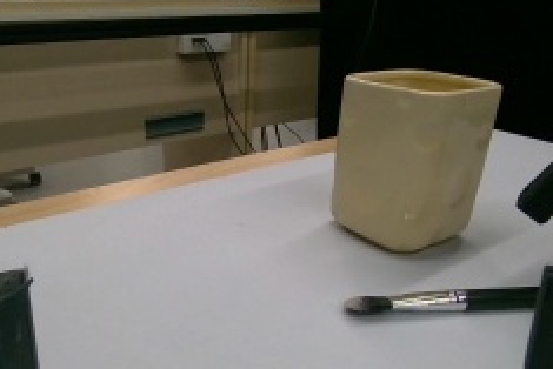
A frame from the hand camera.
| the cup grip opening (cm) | 9.7 |
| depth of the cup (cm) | 31.8 |
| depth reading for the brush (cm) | 29.2 |
